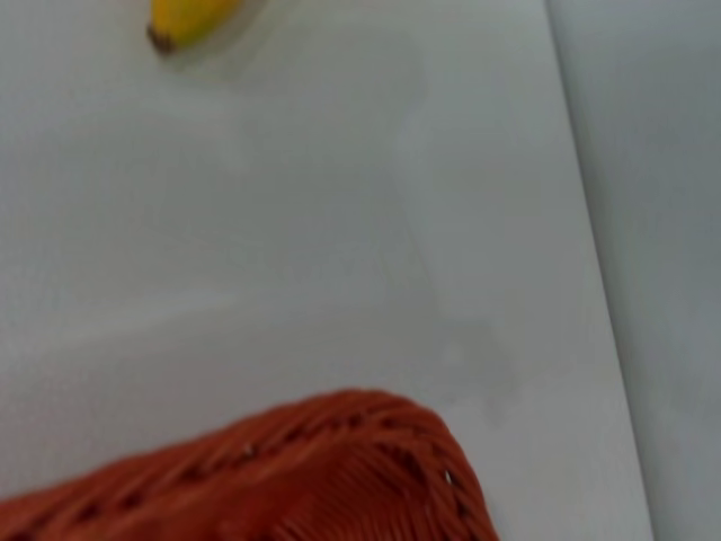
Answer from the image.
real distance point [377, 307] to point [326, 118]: 94 mm
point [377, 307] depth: 316 mm
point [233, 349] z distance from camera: 278 mm
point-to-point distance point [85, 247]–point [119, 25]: 99 mm
